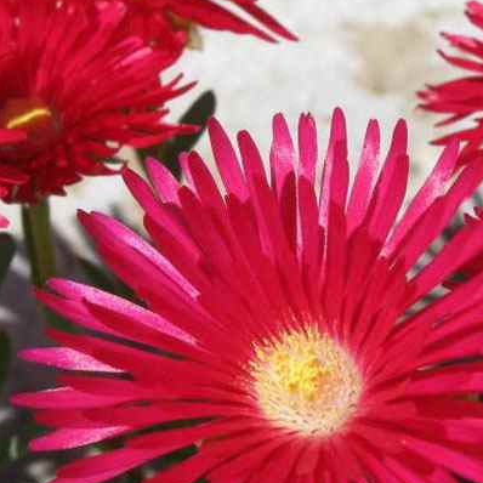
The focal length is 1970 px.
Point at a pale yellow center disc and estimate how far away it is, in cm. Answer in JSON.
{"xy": [306, 381], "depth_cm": 18.0}
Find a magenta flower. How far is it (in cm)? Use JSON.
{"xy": [70, 86], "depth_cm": 19.3}
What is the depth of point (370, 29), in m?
0.285
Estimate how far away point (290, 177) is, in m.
0.178
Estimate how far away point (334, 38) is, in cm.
28.4
